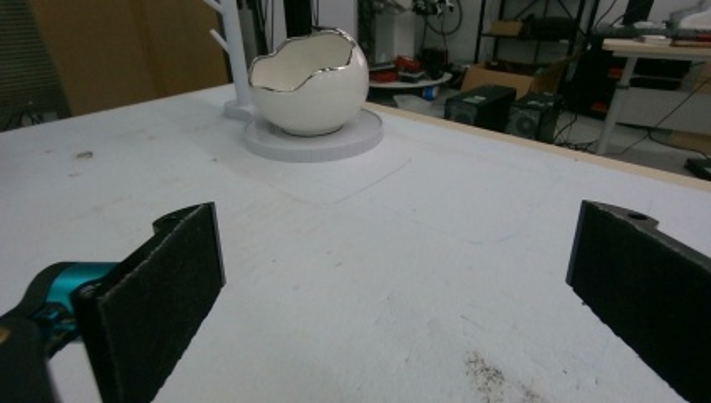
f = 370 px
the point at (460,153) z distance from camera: 15.5 inches
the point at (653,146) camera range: 76.4 inches
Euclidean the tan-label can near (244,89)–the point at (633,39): Not visible
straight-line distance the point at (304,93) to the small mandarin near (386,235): Small mandarin not visible
